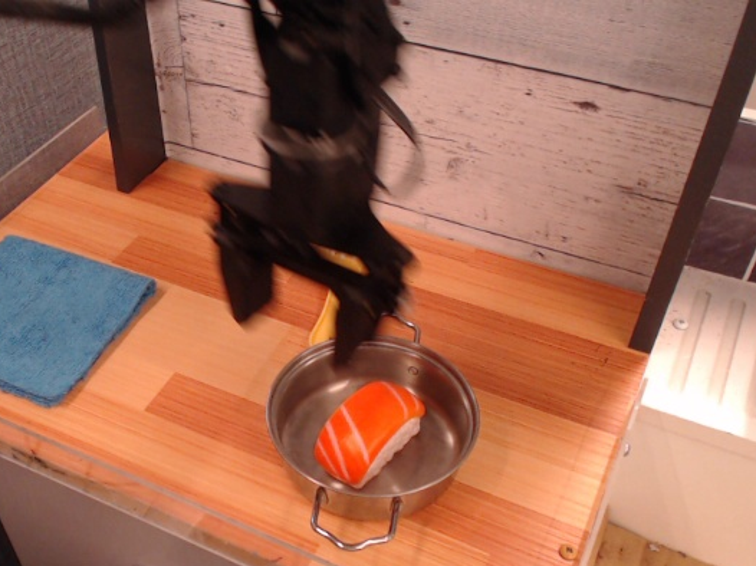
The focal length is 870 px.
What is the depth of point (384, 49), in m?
0.33
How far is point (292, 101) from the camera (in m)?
0.33
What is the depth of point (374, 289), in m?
0.37
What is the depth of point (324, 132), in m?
0.33
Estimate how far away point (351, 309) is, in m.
0.37
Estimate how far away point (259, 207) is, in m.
0.38
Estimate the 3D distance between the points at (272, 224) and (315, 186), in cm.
3.5
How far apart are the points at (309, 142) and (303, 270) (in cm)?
6.9
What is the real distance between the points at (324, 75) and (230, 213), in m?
0.10
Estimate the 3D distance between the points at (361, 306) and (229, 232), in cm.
7.2
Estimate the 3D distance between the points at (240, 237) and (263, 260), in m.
0.03
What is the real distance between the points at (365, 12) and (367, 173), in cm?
8.5
